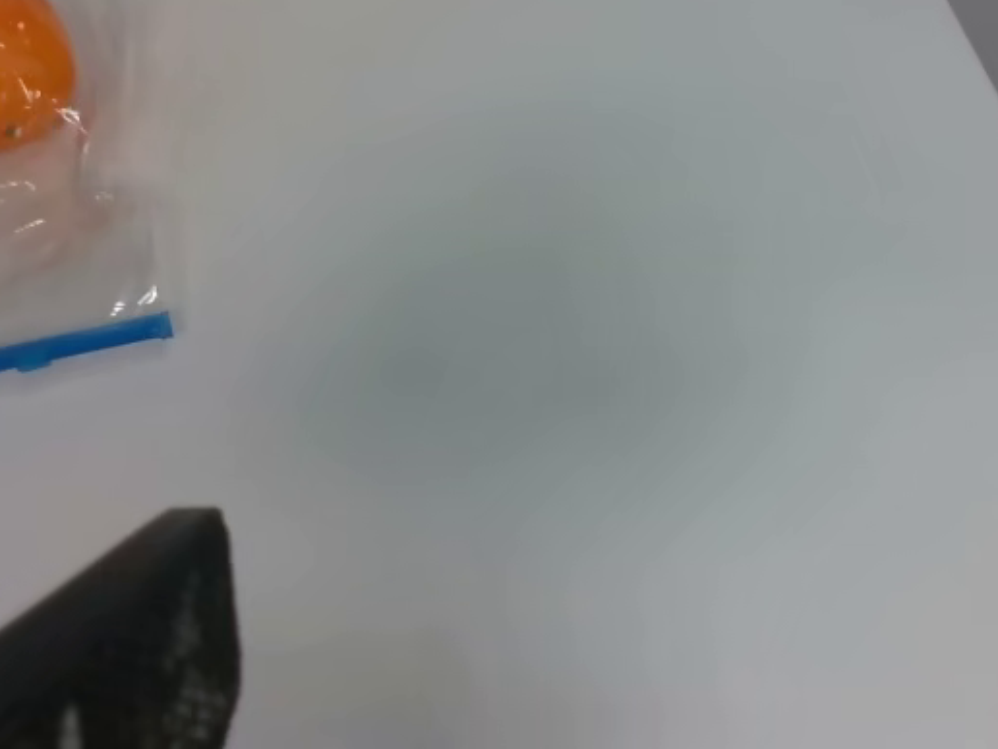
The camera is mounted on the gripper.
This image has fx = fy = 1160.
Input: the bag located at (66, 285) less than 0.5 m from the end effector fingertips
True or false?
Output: true
